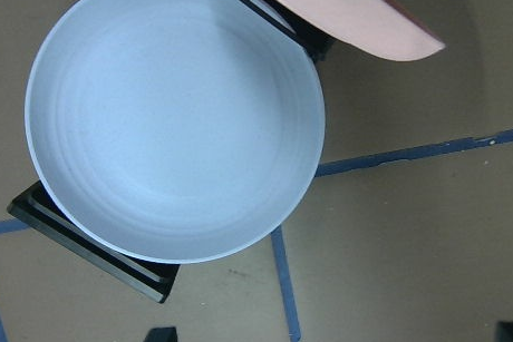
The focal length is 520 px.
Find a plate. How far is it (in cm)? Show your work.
Pixel: (175, 110)
Edge pixels: (50, 33), (289, 212)
Span in the image = sqrt((289 - 50)^2 + (212 - 33)^2) = 299 px
Actual span ≈ 20.2 cm
Distance = focal length * actual span / span in the image = 520 * 20.2 / 299 = 35.1 cm
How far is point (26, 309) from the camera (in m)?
0.43
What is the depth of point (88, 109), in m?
0.37
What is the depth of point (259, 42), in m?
0.38
